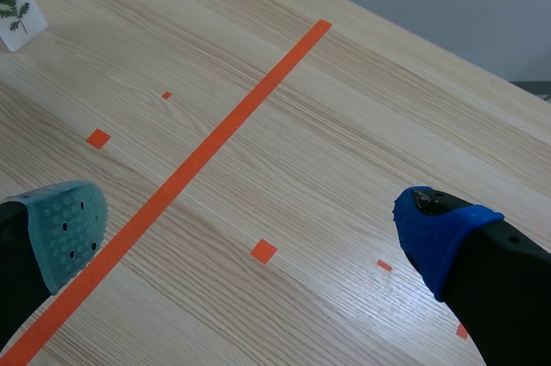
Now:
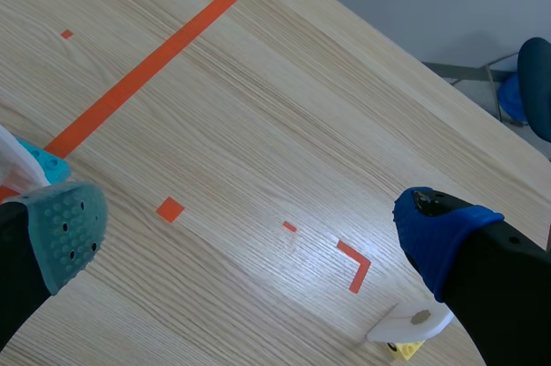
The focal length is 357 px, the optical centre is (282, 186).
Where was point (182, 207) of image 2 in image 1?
[275, 249]
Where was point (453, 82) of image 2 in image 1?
[546, 98]
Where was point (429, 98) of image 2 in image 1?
[525, 119]
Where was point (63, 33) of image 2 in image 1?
[163, 95]
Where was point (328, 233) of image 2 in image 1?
hidden
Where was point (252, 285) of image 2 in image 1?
[350, 329]
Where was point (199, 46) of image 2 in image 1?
[281, 93]
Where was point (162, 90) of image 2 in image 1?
[250, 136]
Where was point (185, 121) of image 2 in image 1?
[273, 165]
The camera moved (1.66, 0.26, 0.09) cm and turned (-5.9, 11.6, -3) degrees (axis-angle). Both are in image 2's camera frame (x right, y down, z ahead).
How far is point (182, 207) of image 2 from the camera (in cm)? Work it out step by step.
Same point in image 1: (275, 249)
Lens distortion: small
With the camera's turn undone = (275, 249) rotated by (5.9, -11.6, 3) degrees = (200, 210)
Parallax in x = 200 − 182 = 18 px
Pixels from centre = 200 − 282 = -82 px
Depth = (focal length × move right − pixels from centre × move ahead) ÷ parallax = (357 × 1.66 − (-82) × 0.09) ÷ 18 = (592.62 − (-7.38)) ÷ 18 = 600 ÷ 18 = 33.3 cm
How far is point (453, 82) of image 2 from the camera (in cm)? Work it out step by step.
Same point in image 1: (546, 98)
Lens distortion: small
With the camera's turn undone = (546, 98) rotated by (5.9, -11.6, 3) degrees = (457, 82)
Parallax in x = 457 − 453 = 4 px, too small to triangulate
Depth by eye ≈ 157.2 cm
